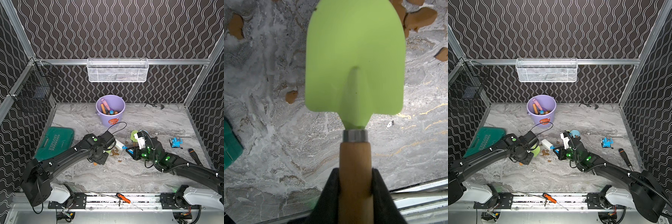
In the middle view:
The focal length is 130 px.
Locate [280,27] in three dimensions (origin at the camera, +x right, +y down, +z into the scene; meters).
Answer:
(-0.071, -0.105, 0.177)

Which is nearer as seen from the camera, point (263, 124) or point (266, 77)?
point (266, 77)

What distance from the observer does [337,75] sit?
0.092 m

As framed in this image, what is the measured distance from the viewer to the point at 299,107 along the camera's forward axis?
0.695 feet

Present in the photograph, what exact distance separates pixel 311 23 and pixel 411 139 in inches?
7.56

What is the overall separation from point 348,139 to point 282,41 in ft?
0.542

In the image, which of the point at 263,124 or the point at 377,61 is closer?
the point at 377,61

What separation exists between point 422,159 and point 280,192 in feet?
0.949

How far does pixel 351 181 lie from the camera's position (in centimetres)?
7.6

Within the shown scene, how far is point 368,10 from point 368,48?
24 millimetres

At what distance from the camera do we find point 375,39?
0.087 metres

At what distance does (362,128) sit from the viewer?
88 mm

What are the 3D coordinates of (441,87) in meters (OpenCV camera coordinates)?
(0.142, -0.031, 0.146)

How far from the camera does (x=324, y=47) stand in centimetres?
9.0

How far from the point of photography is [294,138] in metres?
0.236

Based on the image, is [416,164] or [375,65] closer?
[375,65]

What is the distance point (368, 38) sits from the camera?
0.088m

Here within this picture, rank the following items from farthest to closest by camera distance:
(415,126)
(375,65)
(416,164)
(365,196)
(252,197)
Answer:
1. (252,197)
2. (416,164)
3. (415,126)
4. (375,65)
5. (365,196)

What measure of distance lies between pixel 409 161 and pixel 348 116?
0.173m

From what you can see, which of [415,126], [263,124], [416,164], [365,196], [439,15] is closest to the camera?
[365,196]

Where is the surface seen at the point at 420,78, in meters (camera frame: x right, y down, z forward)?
(0.114, -0.042, 0.150)

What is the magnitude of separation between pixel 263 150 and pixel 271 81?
12.7 cm

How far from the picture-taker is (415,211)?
0.741ft
